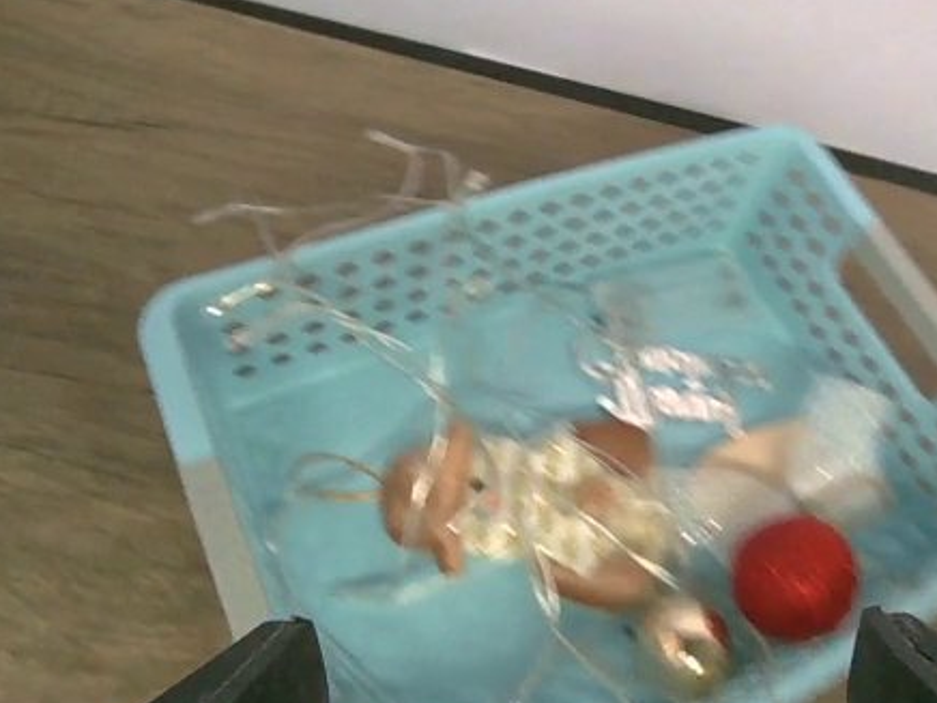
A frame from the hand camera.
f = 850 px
Can you tell how far the red ball is from the camera?
1. 31.2 centimetres 2. 54.5 centimetres
1. 31.2 centimetres
Does the red ball measure less than 2 centimetres from side to side?
1. No 2. Yes
1. No
